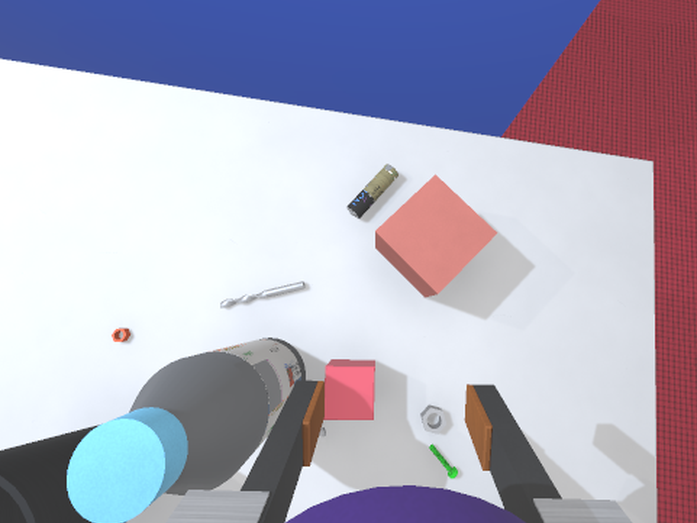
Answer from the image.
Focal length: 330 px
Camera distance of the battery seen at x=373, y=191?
26.4 centimetres
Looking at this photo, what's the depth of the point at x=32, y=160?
30.8 centimetres
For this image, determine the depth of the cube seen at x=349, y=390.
22.6 centimetres
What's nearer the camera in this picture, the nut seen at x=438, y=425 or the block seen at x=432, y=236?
the block
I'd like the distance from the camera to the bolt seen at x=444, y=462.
23.9 centimetres
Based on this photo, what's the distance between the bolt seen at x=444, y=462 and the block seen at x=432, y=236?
16.3 centimetres
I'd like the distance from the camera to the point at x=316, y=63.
64.3 centimetres
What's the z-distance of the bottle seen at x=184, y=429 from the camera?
13.3 centimetres
